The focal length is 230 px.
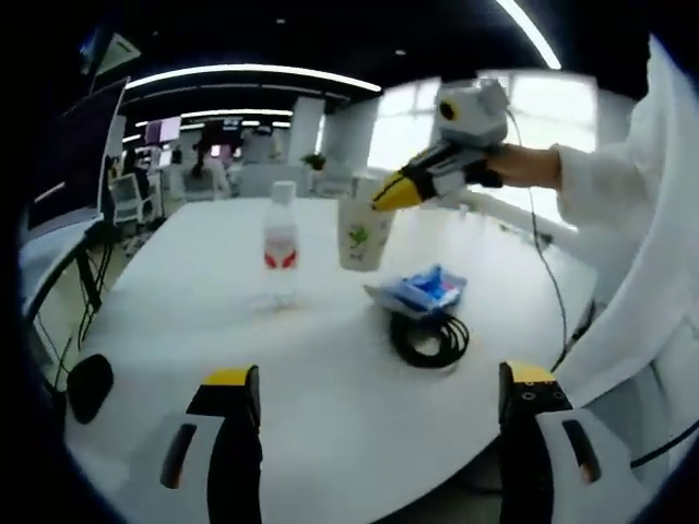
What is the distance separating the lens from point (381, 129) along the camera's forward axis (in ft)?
13.043

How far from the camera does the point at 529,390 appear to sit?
0.227 ft

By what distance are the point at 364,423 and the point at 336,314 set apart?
0.178 m

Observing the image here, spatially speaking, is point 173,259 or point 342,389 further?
point 173,259

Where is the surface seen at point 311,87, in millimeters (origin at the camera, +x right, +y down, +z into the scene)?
(-1330, -4026, 3885)

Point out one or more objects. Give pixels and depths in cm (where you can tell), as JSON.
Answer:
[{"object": "round white counter", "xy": [328, 415], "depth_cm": 19.1}, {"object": "coiled black cable", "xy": [430, 336]}]

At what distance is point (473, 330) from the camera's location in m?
0.357

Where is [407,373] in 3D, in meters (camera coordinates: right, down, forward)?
(0.044, 0.127, 0.258)

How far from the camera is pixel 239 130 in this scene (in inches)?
95.85

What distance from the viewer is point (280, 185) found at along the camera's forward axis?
265 mm

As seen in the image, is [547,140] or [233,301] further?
[547,140]

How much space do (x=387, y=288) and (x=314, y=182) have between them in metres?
3.201

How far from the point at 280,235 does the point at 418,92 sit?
13.558ft

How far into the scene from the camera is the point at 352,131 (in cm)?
480.3

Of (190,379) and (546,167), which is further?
(546,167)

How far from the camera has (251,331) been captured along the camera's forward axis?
27.0cm

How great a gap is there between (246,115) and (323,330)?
615.4cm

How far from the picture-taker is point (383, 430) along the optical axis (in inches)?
7.26
